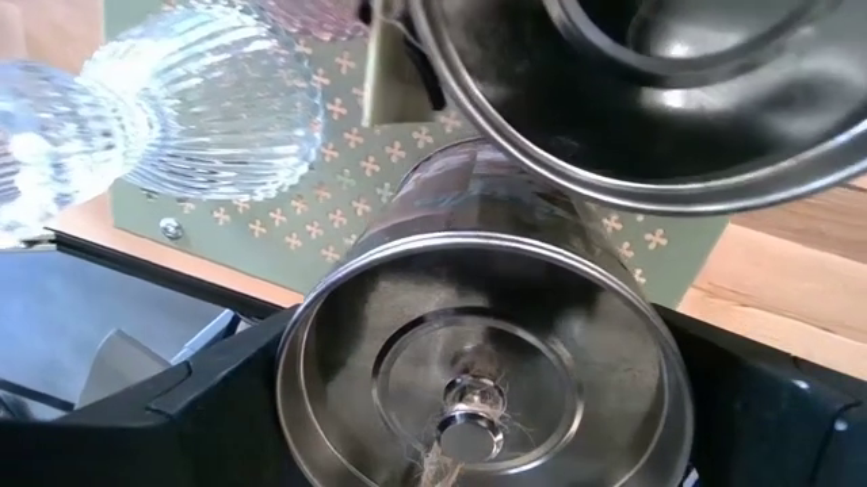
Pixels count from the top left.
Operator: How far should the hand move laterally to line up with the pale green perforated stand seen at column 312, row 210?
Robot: 6.2 centimeters to the left
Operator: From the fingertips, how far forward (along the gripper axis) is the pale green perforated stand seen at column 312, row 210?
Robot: 7.1 centimeters
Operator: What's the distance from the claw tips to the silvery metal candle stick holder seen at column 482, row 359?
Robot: 2.9 centimeters
